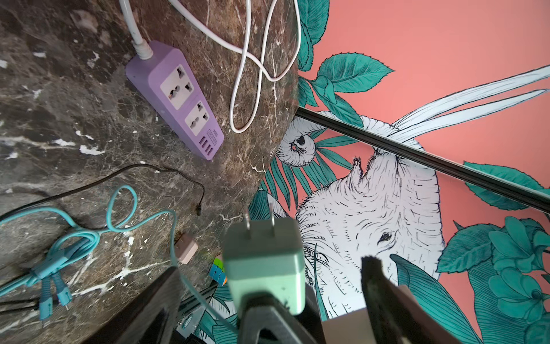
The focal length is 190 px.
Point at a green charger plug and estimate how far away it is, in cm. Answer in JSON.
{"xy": [262, 247], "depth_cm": 9.5}
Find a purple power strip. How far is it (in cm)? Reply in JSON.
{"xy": [151, 74], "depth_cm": 17.9}
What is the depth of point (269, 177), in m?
0.818
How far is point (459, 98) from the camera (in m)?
0.511
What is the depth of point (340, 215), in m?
0.733
